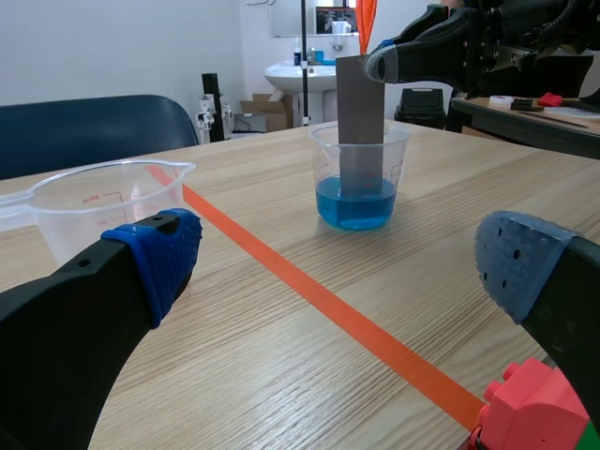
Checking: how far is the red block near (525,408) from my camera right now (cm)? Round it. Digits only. 14
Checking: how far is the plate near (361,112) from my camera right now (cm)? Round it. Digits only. 34
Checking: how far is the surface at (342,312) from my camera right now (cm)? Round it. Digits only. 26
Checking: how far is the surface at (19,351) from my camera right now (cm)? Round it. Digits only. 6
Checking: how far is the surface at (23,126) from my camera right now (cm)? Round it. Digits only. 59
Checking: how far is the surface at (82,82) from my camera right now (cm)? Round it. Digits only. 171
